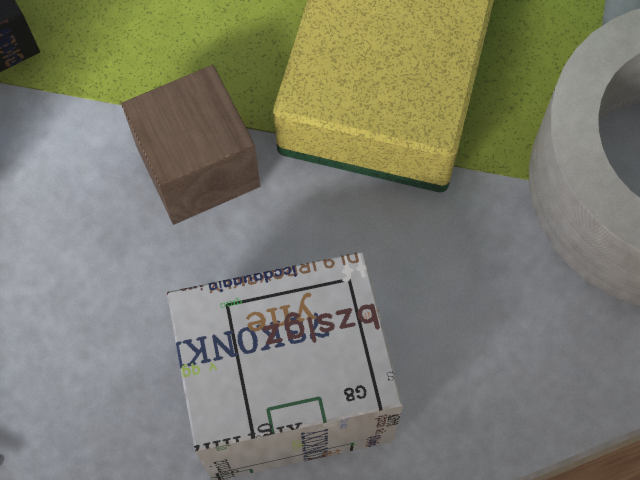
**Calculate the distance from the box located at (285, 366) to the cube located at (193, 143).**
10.2 cm or so.

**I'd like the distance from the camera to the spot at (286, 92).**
The camera is 42.6 cm from the spot at (286, 92).

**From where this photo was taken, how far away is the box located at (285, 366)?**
The camera is 36.1 cm from the box located at (285, 366).

